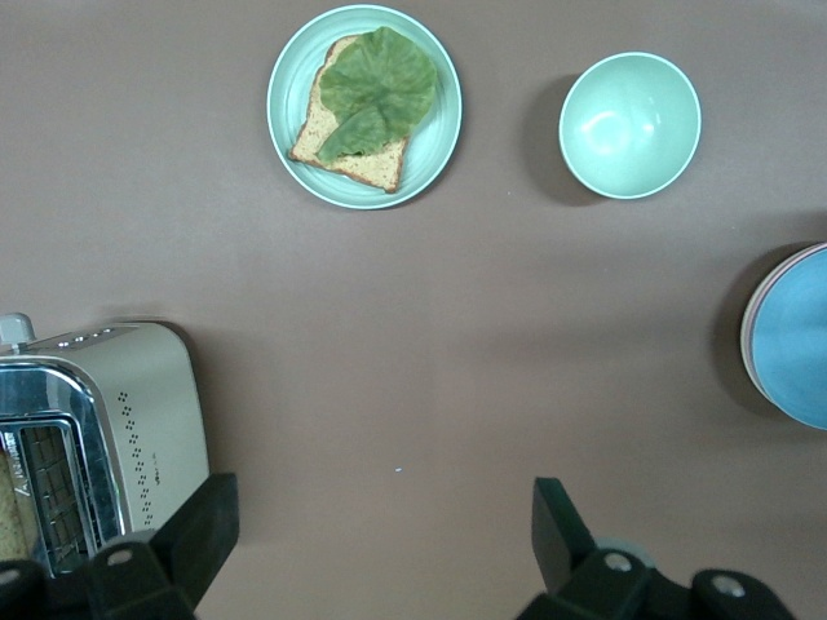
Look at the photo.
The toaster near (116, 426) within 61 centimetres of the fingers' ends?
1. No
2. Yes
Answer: 2. Yes
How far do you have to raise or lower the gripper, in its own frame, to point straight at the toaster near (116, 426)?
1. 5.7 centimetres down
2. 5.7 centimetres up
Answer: 1. 5.7 centimetres down
